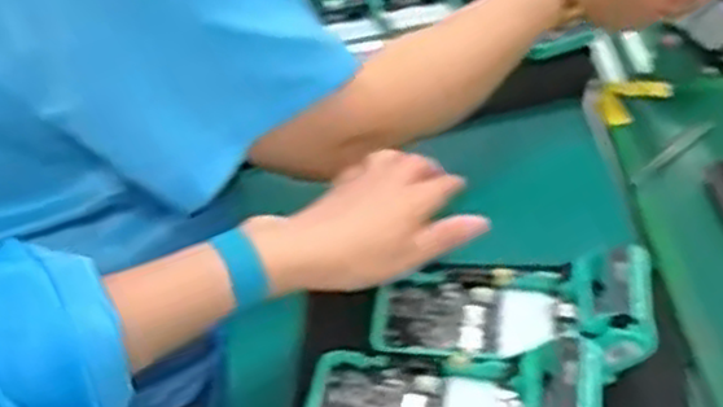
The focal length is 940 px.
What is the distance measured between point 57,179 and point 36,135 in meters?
0.061

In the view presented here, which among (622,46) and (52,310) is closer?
(52,310)

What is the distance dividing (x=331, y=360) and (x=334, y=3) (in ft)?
1.426

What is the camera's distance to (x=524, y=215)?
94.0 cm

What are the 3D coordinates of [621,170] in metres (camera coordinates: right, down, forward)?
(0.212, -0.027, 0.779)

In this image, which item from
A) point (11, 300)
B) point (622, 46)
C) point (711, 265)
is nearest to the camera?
point (11, 300)

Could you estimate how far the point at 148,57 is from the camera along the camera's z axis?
1.961ft

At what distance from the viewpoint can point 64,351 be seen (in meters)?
0.473

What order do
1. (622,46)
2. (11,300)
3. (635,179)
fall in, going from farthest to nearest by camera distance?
(622,46) → (635,179) → (11,300)

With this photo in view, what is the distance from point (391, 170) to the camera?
0.630 m

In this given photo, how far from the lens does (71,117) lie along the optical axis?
0.603 metres

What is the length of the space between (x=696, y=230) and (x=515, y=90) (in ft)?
0.732

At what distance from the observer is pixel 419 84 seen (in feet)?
2.245

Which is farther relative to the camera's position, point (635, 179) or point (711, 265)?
point (635, 179)

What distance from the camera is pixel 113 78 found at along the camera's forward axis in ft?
1.976

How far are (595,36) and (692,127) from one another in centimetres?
15.5

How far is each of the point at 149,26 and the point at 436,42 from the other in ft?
0.686

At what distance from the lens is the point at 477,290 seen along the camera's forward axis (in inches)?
25.58

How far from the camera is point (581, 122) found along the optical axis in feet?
2.878

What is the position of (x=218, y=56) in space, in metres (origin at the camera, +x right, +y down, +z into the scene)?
(-0.094, -0.096, 0.610)

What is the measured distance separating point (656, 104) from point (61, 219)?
1.660ft

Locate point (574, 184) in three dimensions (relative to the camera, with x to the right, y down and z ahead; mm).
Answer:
(206, -18, 920)

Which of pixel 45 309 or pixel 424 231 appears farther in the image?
pixel 424 231
